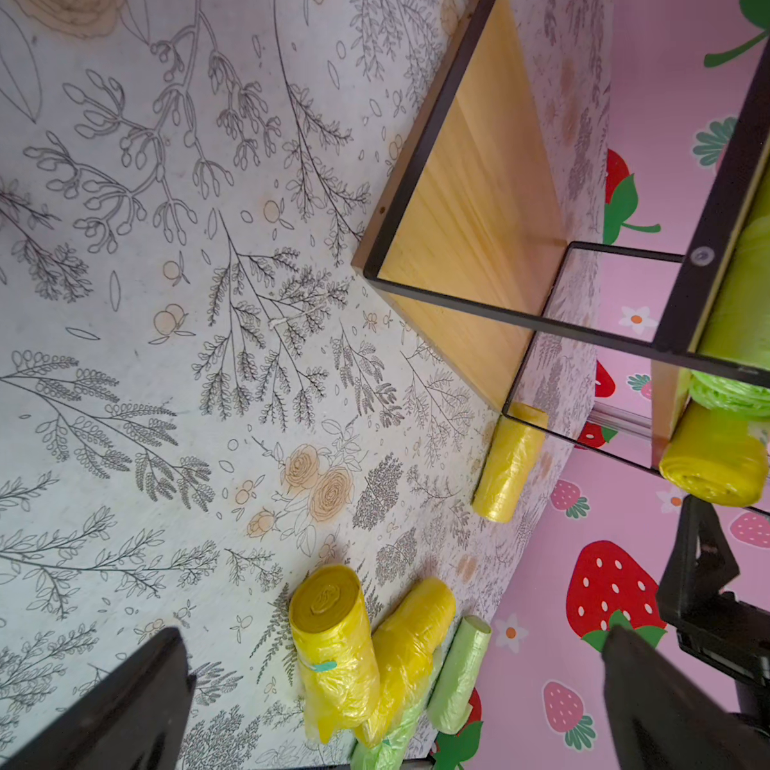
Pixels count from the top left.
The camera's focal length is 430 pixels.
In a mirror-image copy of this picture, where would the yellow plastic roll at pixel 331,629 be relative to the green roll at pixel 455,683: left or right?
(A) right
(B) left
=> (A) right
If the image is turned a quarter turn counterclockwise, does the green roll at pixel 455,683 end up higher or lower than the yellow plastic roll at pixel 331,629?
(A) lower
(B) higher
=> (B) higher
Suppose a leash fixed at the camera lets a toy go as far as the yellow plastic roll at pixel 331,629 at most. Could the toy get to the green roll at pixel 455,683?
(A) yes
(B) no
=> (B) no
